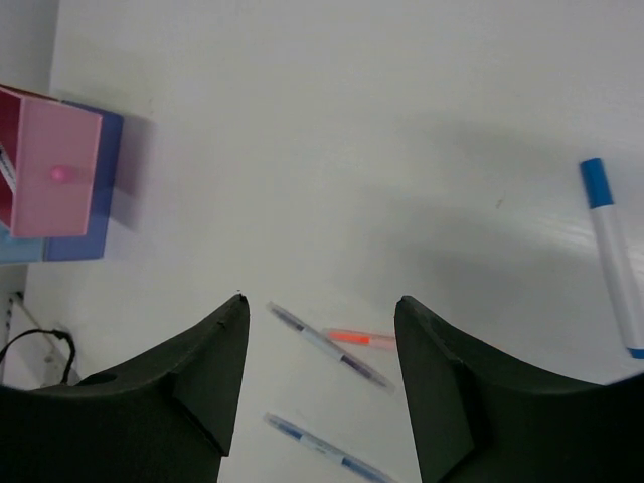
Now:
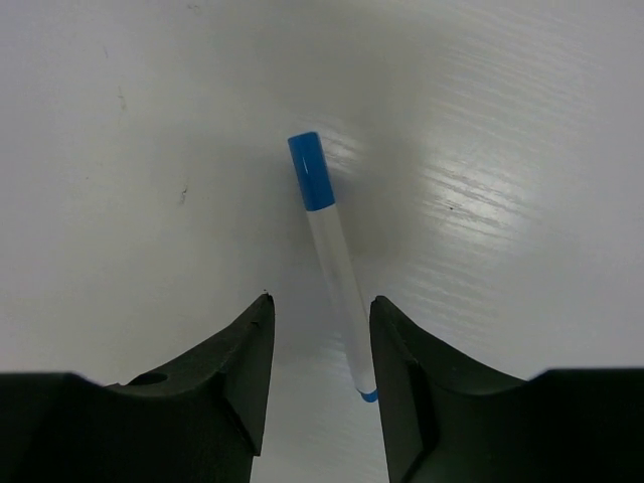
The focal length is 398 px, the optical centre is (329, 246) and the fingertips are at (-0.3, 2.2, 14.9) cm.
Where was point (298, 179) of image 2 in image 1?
[583, 188]
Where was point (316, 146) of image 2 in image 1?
[599, 166]
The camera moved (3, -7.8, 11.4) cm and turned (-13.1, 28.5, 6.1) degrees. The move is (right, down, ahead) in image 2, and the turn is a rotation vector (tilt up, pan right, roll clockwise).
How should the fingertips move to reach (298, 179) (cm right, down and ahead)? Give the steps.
In image 1: (583, 188)
Lens distortion: small
With the camera's turn undone = (583, 188) rotated by (13.1, -28.5, -6.1) degrees = (353, 91)
Parallax in y = 91 - 179 = -88 px
Pixels from centre = 91 - 246 = -155 px
Depth = (focal length * move down - pixels from centre * move ahead) / parallax = (398 * (-7.8) - (-155) * 11.4) / (-88) = (-3104.4 - (-1767)) / (-88) = -1337.4 / (-88) = 15.2 cm
Right of the camera = (x - centre x) * depth / focal length = (298 - 329) * 15.2 / 398 = -1.2 cm
Down from the camera = (y - centre y) * depth / focal length = (179 - 246) * 15.2 / 398 = -2.6 cm
Offset = (right, down, depth) - fingertips = (-1.2, -2.6, 15.2) - (-0.3, 2.2, 14.9) = (-0.9, -4.8, 0.3) cm
Would closing now pinch that exact spot? no
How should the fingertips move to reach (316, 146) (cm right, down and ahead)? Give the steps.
In image 1: (599, 166)
Lens distortion: small
With the camera's turn undone = (599, 166) rotated by (13.1, -28.5, -6.1) degrees = (365, 71)
Parallax in y = 71 - 146 = -75 px
Pixels from centre = 71 - 246 = -175 px
Depth = (focal length * move down - pixels from centre * move ahead) / parallax = (398 * (-7.8) - (-175) * 11.4) / (-75) = (-3104.4 - (-1995)) / (-75) = -1109.4 / (-75) = 14.8 cm
Right of the camera = (x - centre x) * depth / focal length = (316 - 329) * 14.8 / 398 = -0.5 cm
Down from the camera = (y - centre y) * depth / focal length = (146 - 246) * 14.8 / 398 = -3.7 cm
Offset = (right, down, depth) - fingertips = (-0.5, -3.7, 14.8) - (-0.3, 2.2, 14.9) = (-0.2, -5.9, -0.1) cm
Would closing now pinch that exact spot? no
